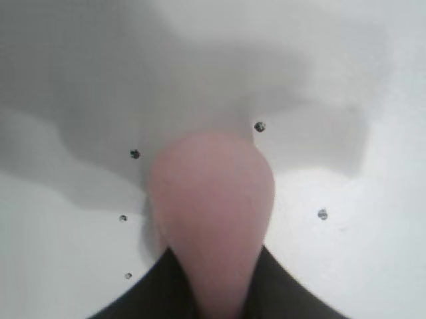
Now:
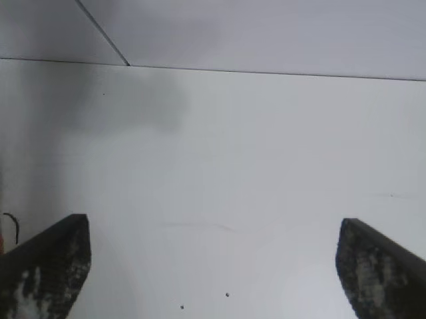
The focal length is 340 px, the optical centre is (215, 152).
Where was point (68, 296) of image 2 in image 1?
on the gripper
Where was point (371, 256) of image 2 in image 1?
on the gripper
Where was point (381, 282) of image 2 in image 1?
on the gripper
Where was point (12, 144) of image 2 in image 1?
out of view
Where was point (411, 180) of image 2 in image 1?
out of view
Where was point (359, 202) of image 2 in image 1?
out of view
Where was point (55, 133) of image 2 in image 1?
out of view
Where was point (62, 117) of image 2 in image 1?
out of view
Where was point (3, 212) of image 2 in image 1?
out of view
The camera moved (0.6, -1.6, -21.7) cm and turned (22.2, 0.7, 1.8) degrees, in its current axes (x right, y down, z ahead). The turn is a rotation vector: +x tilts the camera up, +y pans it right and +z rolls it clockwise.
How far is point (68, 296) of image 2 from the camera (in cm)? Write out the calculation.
In image 1: it moves with the camera, so can't triangulate
Estimated depth ~ 10.6 cm
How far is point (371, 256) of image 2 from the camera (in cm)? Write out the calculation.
In image 1: it moves with the camera, so can't triangulate
Estimated depth ~ 10.0 cm
